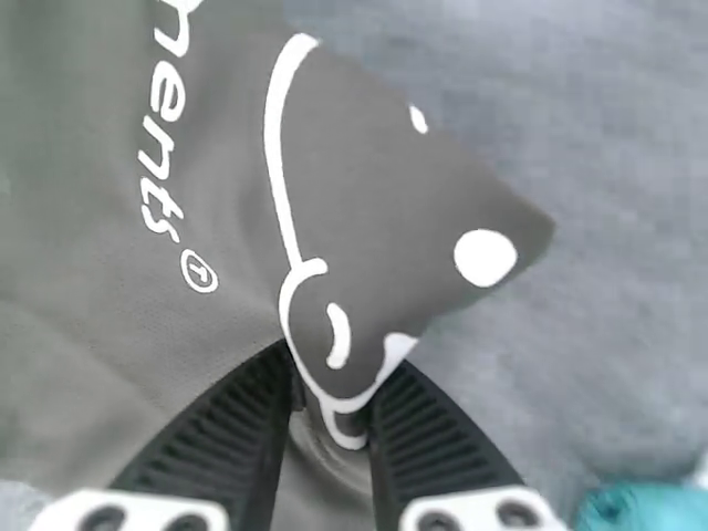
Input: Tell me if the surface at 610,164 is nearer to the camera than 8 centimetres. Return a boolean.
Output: False
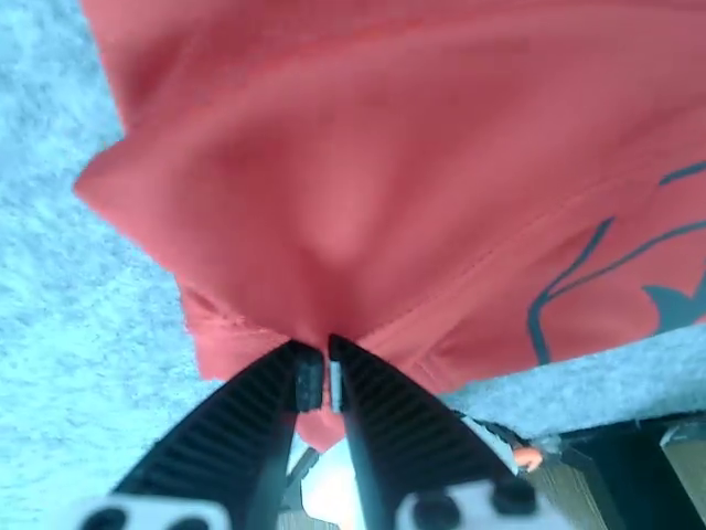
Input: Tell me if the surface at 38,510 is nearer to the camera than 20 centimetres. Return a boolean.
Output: False
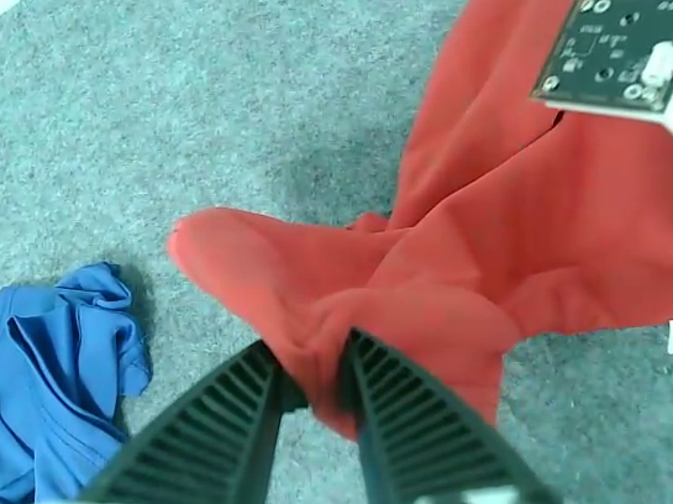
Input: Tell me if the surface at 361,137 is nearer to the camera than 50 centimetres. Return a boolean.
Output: True
